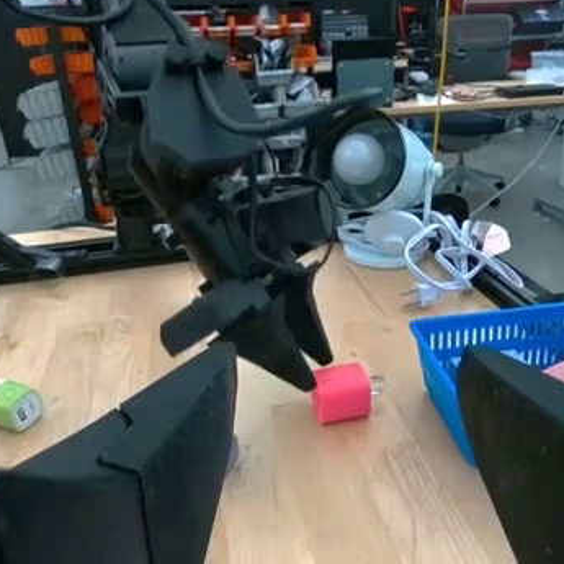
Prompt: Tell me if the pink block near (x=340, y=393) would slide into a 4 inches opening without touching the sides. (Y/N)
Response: Y.

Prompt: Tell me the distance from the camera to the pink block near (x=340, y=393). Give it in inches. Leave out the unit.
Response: 15.3

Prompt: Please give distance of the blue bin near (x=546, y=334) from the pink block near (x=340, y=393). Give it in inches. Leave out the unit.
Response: 7.2

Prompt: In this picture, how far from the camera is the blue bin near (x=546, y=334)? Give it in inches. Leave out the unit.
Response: 17.1

